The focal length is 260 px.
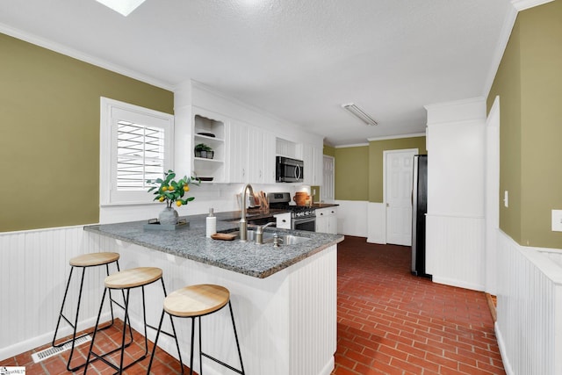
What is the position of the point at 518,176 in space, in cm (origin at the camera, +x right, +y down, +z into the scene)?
(155, -7, 171)

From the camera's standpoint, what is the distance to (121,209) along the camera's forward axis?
2.73 meters

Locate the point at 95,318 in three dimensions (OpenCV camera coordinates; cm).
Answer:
(-179, 126, 253)

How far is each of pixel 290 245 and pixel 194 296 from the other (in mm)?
655

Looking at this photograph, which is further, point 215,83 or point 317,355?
point 215,83

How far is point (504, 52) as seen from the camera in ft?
7.10

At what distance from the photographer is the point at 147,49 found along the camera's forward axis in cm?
233

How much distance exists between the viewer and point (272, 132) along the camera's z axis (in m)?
4.42

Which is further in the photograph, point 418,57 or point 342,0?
point 418,57

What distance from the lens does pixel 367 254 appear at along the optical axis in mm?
5172

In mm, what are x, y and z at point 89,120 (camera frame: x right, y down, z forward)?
(-1813, -631, 2484)

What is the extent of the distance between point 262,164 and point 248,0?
2.65 meters

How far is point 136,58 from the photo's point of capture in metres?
2.49

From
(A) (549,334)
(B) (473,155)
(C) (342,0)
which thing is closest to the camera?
(A) (549,334)

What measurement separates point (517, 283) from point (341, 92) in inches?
100.0

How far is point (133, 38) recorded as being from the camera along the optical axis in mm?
2152

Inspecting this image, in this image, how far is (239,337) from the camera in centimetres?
163

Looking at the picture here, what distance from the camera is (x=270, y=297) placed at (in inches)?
58.5

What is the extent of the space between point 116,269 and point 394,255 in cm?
464

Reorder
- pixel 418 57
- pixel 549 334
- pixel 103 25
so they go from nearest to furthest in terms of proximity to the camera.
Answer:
pixel 549 334
pixel 103 25
pixel 418 57

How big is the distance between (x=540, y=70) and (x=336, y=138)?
15.3 feet

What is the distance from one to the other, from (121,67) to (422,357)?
376cm

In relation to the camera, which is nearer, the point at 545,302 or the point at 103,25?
the point at 545,302
